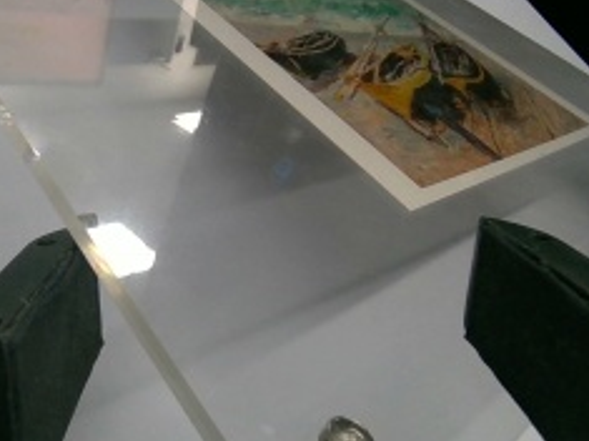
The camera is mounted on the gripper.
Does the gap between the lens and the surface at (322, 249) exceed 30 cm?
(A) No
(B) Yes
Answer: A
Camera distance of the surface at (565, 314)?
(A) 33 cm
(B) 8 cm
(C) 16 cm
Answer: B
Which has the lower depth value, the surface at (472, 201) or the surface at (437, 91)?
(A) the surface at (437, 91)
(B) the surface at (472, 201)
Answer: B
